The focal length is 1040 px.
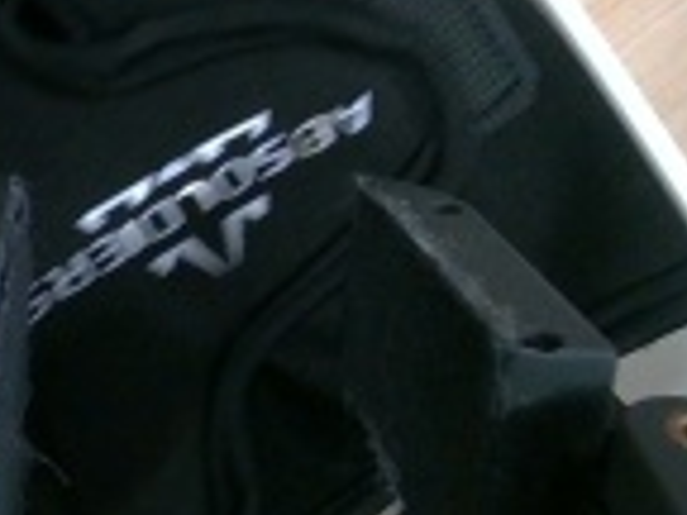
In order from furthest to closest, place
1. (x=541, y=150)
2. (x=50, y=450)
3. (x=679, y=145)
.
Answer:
(x=679, y=145)
(x=541, y=150)
(x=50, y=450)

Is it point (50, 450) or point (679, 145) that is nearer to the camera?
point (50, 450)

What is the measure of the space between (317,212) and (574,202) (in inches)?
1.41

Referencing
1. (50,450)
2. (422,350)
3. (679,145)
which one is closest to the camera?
(422,350)

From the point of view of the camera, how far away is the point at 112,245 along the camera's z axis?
0.12 metres

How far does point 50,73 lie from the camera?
0.12m

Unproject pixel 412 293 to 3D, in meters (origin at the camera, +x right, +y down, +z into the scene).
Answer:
(0.005, 0.003, 0.092)

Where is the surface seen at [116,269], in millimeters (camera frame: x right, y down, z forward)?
(-27, 2, 121)

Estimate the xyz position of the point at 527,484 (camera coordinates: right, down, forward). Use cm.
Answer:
(1.2, 1.6, 8.0)

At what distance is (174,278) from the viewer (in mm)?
124

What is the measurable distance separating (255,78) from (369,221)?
3.5cm

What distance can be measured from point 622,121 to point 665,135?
0.15 meters

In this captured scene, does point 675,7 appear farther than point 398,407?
Yes

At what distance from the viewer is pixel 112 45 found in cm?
12.4

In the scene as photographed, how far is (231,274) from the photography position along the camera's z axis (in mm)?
127

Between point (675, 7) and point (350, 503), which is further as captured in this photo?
point (675, 7)

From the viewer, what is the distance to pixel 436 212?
9.7 centimetres

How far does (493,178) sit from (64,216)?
5.5cm

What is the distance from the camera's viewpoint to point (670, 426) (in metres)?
0.08

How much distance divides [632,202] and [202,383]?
0.205 feet

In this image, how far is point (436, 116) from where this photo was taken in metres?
0.14

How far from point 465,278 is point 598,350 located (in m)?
0.01

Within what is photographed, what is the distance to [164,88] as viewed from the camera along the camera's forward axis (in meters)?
0.12
